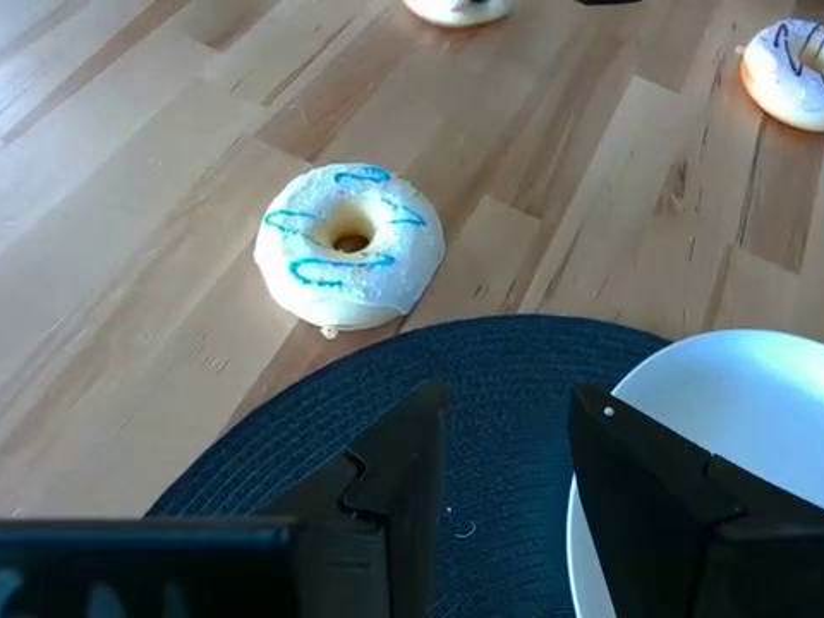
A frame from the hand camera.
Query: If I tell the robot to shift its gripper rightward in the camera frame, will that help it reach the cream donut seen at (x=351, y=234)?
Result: No.
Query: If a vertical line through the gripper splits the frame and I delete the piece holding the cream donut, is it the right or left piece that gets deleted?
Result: Left.
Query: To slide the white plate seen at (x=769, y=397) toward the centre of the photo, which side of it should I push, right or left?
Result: Right.
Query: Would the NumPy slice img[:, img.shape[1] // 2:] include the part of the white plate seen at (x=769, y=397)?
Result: Yes.
